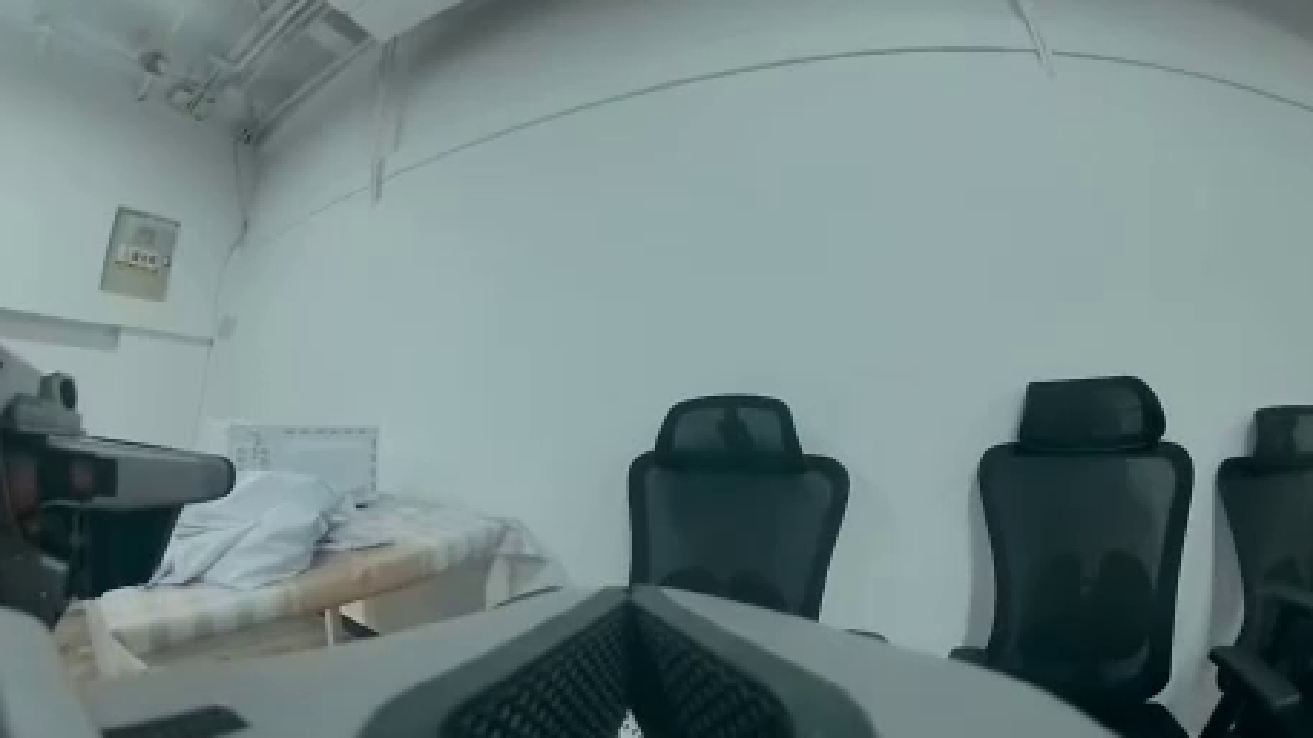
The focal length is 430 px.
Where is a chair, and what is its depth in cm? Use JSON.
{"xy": [739, 501], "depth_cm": 95.5}
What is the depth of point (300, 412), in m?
1.834
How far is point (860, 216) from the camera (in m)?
1.004
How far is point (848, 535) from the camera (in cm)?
95.3
